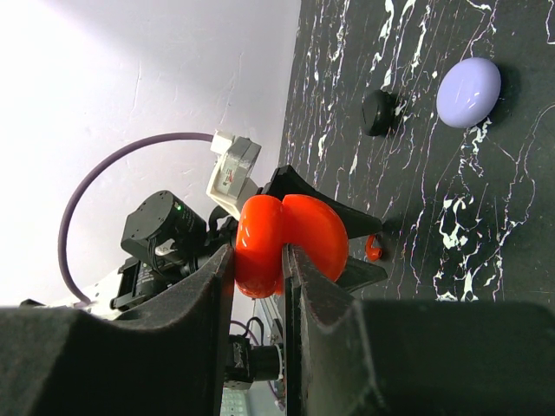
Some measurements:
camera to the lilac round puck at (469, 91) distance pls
~9.2 inches
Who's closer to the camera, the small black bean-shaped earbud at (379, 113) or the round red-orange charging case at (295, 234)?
The round red-orange charging case
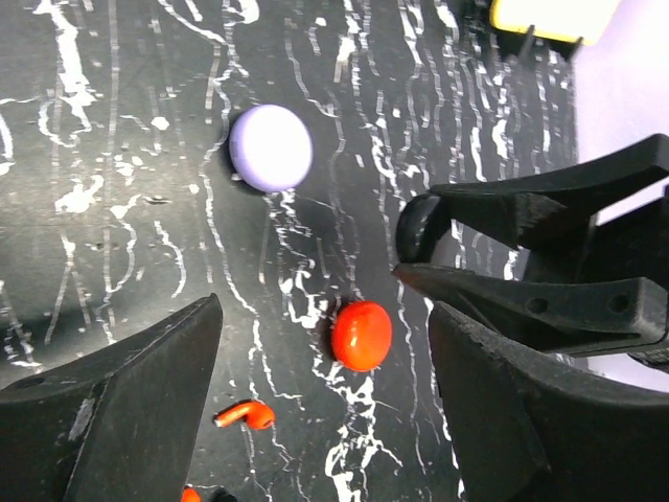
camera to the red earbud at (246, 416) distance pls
~9.4 inches
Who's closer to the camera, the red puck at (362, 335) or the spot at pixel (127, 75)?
The spot at pixel (127, 75)
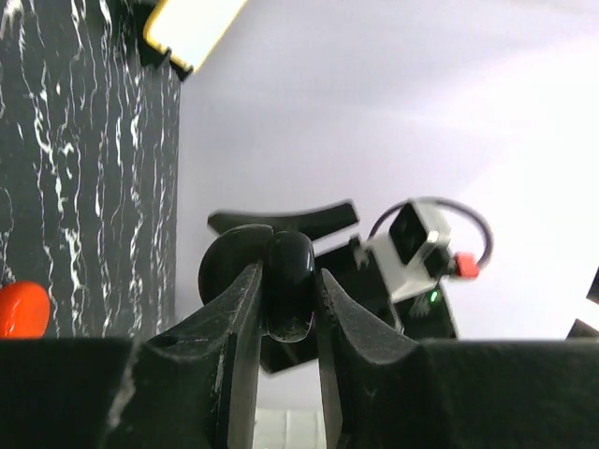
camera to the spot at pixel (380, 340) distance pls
~3.0 inches
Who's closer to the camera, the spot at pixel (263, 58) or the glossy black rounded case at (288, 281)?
The glossy black rounded case at (288, 281)
